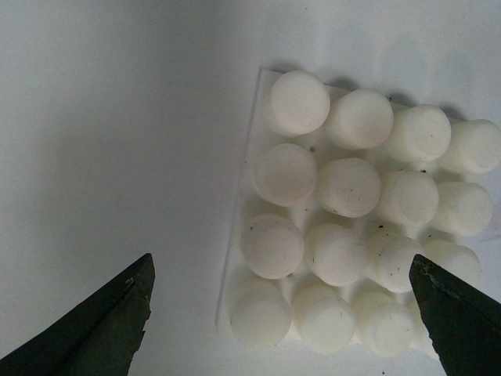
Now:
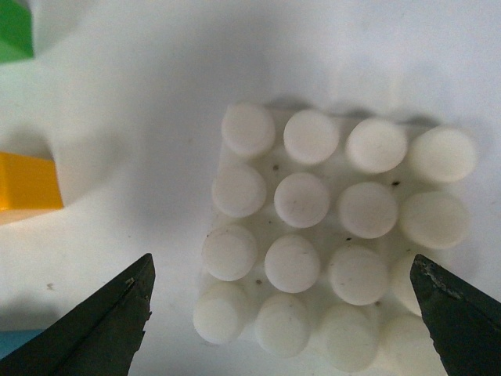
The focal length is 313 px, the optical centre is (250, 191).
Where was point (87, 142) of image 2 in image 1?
out of view
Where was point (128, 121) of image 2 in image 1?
out of view
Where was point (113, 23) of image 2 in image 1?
out of view
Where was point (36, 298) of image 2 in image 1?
out of view
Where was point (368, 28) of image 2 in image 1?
out of view
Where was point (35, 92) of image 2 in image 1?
out of view
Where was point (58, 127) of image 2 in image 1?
out of view
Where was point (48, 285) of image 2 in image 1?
out of view
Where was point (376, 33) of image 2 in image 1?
out of view
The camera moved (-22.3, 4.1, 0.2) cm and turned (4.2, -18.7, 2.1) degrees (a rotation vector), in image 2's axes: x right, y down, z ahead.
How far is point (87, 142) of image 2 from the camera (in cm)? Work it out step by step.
In image 1: out of view, so can't triangulate
Depth by eye ~ 19.1 cm
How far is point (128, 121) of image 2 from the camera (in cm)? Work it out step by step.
In image 1: out of view, so can't triangulate
Depth by eye ~ 18.8 cm
